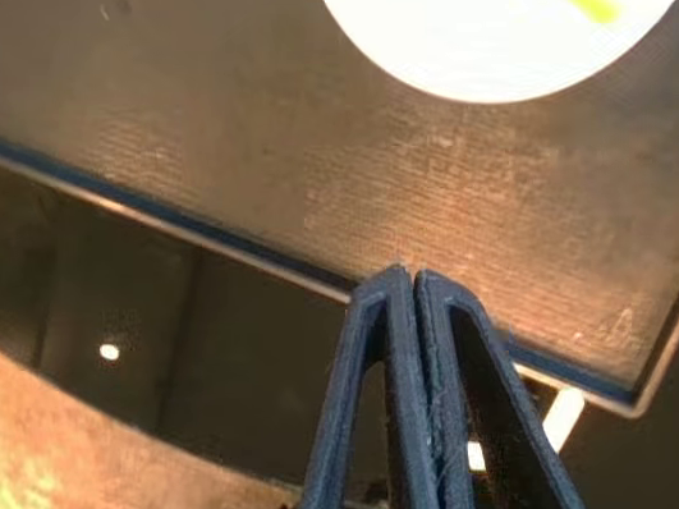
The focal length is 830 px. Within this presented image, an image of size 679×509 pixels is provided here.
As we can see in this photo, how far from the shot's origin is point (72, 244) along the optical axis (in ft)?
1.20

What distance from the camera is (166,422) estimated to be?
374 mm

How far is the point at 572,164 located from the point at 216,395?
0.589ft

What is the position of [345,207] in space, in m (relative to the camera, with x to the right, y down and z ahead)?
(0.003, -0.017, 0.318)

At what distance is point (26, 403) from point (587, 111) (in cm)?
86.4

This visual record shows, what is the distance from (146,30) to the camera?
1.071 ft

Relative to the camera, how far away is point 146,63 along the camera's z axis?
1.082ft

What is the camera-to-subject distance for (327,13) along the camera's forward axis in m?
0.30

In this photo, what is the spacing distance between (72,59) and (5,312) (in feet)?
0.41

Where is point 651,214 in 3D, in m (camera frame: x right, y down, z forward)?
(0.107, -0.013, 0.283)

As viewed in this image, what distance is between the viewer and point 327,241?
323 mm

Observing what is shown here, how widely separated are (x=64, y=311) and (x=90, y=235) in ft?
0.14

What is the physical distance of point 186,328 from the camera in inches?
14.10

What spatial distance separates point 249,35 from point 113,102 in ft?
0.22

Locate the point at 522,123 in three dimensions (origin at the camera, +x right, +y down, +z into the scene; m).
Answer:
(0.064, -0.045, 0.290)

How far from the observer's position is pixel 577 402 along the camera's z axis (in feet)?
1.02

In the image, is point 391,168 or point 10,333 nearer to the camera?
point 391,168

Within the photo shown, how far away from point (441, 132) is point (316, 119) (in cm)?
4.7

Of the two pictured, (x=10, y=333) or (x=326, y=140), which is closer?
(x=326, y=140)

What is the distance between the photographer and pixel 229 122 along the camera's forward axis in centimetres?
32.4
